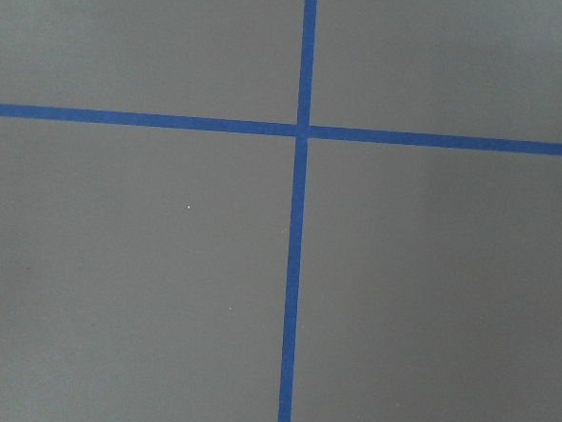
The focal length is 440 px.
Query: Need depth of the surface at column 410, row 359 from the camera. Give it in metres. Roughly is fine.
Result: 0.35
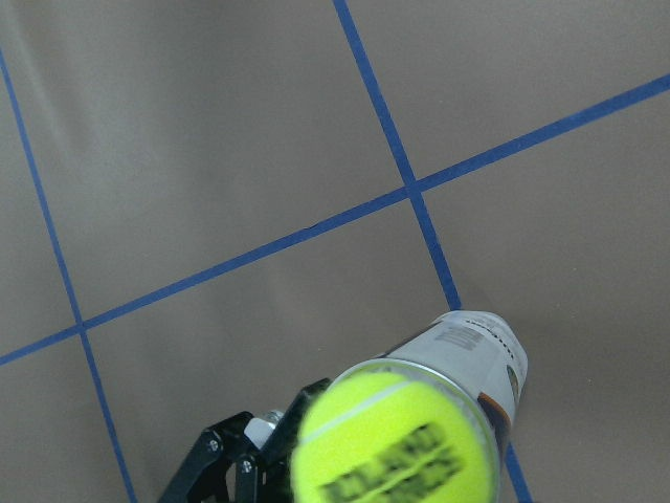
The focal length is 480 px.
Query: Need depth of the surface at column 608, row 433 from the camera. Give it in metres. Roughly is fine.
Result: 0.34
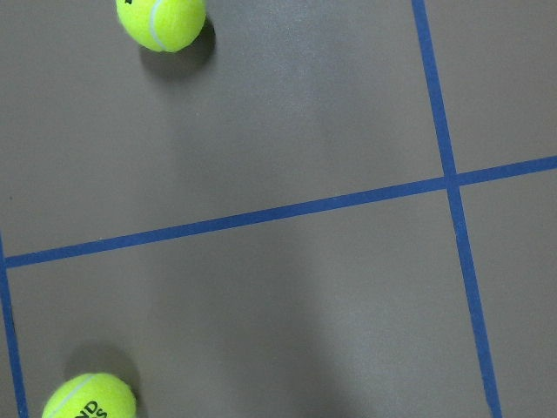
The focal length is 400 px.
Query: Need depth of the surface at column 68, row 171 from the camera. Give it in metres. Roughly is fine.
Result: 0.36
